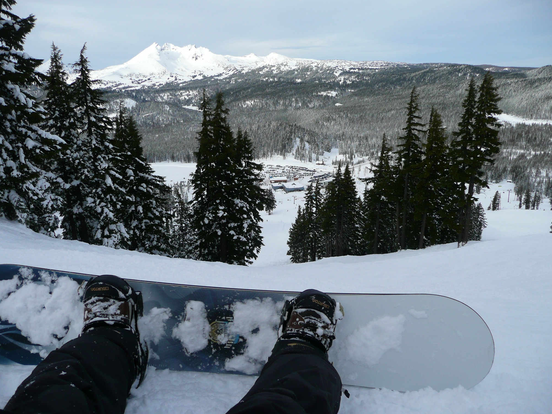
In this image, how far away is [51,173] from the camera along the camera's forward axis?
10.5 metres

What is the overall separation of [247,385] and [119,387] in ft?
4.07

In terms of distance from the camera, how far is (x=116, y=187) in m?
12.4

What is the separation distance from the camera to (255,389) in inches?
73.7

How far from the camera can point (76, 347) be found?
223cm

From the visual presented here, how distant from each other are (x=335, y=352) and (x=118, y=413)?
2026 mm

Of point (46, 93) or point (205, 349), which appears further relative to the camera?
point (46, 93)

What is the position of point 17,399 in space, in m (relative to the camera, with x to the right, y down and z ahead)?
(-1.59, 1.19, 1.64)

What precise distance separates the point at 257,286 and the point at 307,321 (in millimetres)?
2598

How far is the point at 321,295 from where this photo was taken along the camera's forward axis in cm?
282

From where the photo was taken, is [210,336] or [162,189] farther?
[162,189]

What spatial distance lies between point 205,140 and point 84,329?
10975 mm

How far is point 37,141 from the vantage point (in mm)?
9402

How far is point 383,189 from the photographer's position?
18541mm

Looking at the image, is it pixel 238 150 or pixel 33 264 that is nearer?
pixel 33 264

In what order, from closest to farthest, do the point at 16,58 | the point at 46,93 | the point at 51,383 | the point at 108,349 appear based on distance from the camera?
1. the point at 51,383
2. the point at 108,349
3. the point at 16,58
4. the point at 46,93

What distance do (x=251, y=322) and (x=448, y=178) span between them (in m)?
17.4

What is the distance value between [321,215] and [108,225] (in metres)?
15.2

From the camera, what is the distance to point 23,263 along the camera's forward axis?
4815 mm

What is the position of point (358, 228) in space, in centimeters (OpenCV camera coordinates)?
(842, 215, 2686)

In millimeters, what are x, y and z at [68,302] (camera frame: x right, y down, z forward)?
(-2408, 1110, 3076)

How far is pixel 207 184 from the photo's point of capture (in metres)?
13.1

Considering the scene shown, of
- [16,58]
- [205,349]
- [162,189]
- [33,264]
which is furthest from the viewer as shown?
[162,189]
